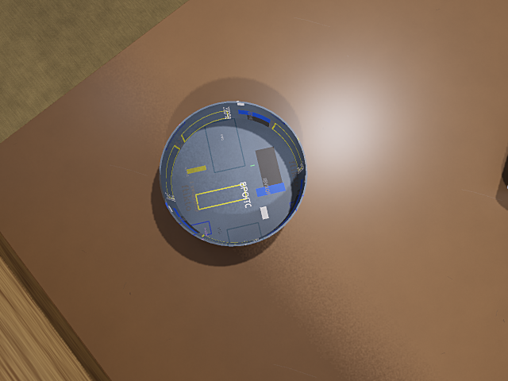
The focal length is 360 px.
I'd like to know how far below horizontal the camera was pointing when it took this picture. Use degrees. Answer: 81 degrees
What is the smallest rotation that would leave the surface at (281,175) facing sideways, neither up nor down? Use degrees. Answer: 90 degrees
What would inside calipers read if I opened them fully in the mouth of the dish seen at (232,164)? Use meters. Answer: 0.131 metres
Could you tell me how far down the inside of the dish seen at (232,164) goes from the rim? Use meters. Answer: 0.034 metres
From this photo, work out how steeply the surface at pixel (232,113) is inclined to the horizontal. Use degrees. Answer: 83 degrees
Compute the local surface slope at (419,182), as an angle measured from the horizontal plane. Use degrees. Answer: 0 degrees
